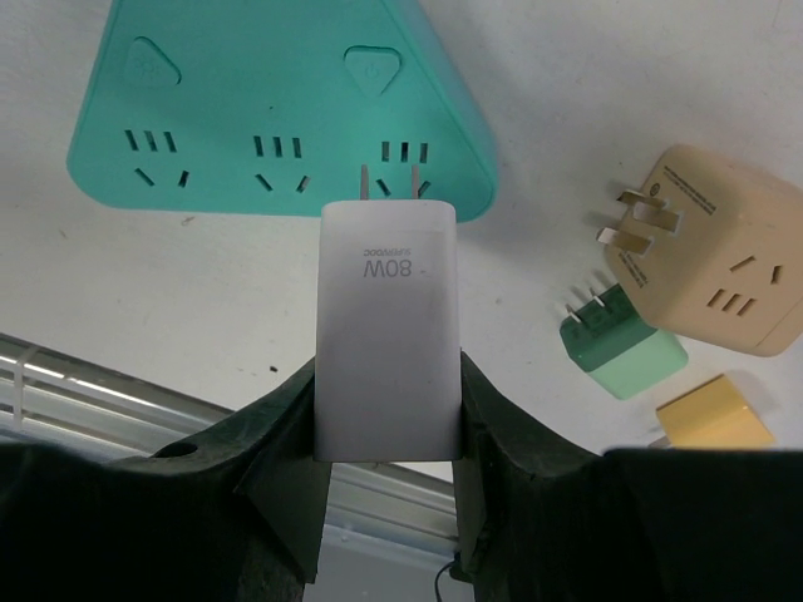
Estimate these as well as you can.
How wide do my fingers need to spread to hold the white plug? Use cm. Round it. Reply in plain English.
About 3 centimetres.
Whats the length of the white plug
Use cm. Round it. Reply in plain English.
Approximately 5 centimetres.
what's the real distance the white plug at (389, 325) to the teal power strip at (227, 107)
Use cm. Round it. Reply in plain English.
The distance is about 10 centimetres.
